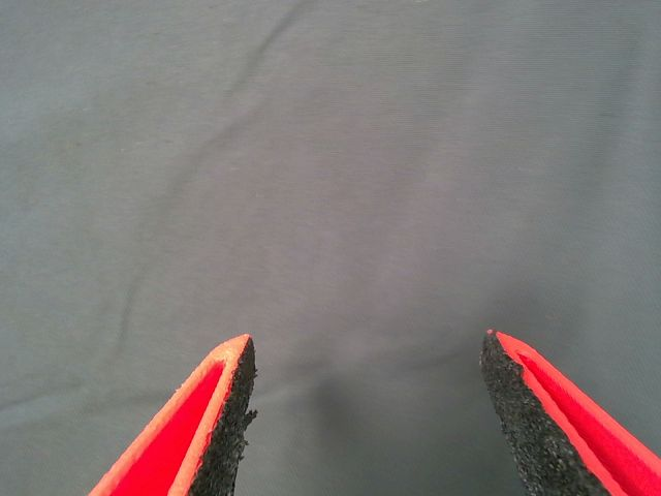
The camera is 14.0 centimeters above the bed.
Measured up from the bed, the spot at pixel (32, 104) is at 0.0 centimeters.
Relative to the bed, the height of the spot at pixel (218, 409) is 7.2 centimeters.
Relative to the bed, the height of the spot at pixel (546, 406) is 6.6 centimeters.
